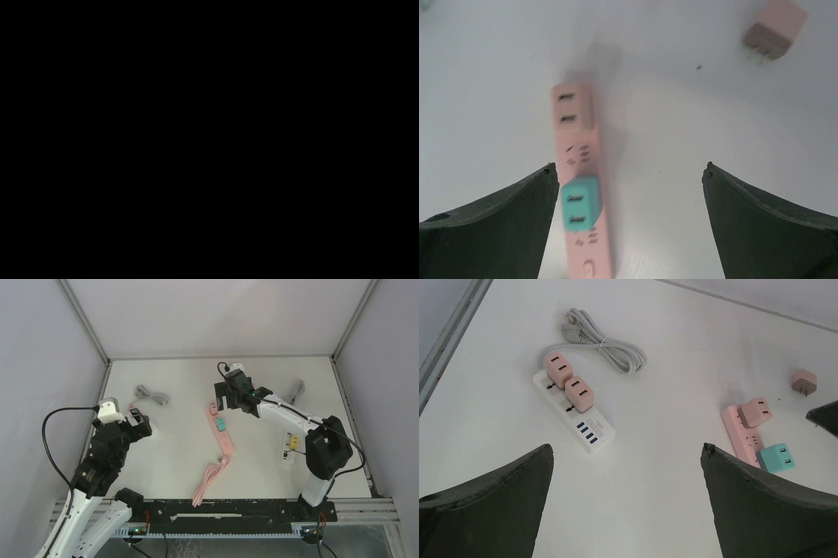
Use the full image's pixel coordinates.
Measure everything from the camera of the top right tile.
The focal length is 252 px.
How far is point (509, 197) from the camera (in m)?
0.093
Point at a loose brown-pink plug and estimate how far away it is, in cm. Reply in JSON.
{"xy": [775, 26], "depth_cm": 23.7}
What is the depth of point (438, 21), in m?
0.284
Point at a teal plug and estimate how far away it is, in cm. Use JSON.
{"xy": [579, 204], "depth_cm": 20.9}
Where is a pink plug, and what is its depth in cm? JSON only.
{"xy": [571, 106], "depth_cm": 20.8}
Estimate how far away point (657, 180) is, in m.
0.278
